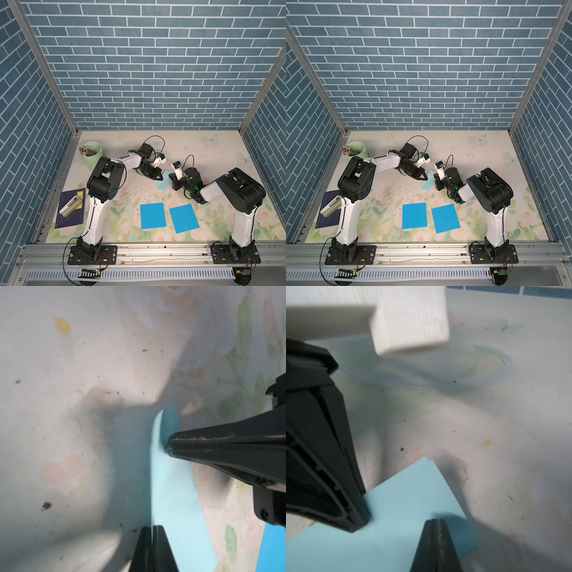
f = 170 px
The gripper is lined up with the sheet @ <173, 496> once it moves 1.4 centimetres right and 0.6 centimetres up.
The forward distance from the fingertips along the gripper's axis to the sheet @ <173, 496> is 1.7 centimetres.
